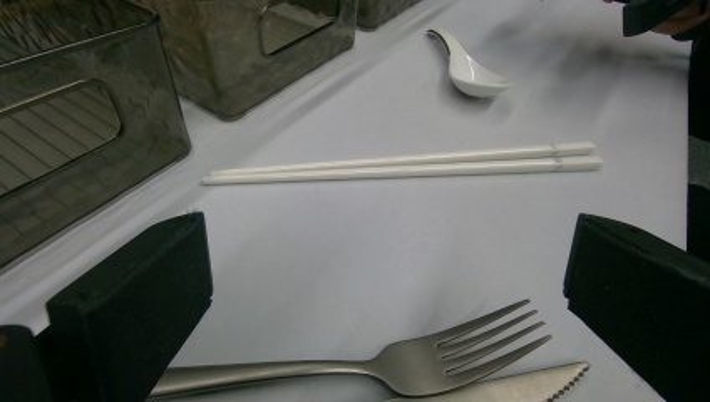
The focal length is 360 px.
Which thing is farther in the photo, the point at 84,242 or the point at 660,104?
the point at 660,104

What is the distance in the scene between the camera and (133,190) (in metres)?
0.193

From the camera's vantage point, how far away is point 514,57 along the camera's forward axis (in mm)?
333

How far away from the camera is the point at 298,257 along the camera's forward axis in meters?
0.176

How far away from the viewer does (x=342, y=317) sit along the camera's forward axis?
15.8 centimetres

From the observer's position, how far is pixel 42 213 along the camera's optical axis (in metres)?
0.158

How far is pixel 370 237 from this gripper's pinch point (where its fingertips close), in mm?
75

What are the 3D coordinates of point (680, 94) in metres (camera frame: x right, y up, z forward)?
(0.284, 0.093, 0.315)

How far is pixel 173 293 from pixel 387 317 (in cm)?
10.7

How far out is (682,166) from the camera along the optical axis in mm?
249

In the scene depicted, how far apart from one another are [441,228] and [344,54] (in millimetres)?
189

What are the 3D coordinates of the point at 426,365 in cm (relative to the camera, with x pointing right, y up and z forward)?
(2.8, -6.5, 14.2)

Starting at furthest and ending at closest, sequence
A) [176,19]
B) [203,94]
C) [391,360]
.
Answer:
[203,94] > [176,19] > [391,360]

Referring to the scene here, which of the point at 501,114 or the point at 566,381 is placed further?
the point at 501,114

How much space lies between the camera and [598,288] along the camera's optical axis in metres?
0.076

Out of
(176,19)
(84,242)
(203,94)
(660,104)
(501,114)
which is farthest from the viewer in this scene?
(660,104)

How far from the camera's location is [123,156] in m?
0.178

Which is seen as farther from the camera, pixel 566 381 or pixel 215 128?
pixel 215 128

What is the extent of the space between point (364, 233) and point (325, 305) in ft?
0.145

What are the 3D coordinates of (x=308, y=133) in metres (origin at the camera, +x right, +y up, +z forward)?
(-0.030, 0.045, 0.238)

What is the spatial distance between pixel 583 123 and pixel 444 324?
20.8 centimetres

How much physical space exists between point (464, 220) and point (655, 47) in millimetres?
348

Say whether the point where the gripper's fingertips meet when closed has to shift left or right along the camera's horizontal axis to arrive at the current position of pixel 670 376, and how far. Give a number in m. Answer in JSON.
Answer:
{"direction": "right", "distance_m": 0.046}

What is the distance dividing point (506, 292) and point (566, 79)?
235 mm

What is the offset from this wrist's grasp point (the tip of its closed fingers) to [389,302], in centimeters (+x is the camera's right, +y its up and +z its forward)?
(0.6, -3.8, 5.1)

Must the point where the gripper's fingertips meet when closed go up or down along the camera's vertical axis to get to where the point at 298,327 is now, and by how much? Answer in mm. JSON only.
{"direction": "down", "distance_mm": 46}

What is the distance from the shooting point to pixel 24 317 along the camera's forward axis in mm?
145
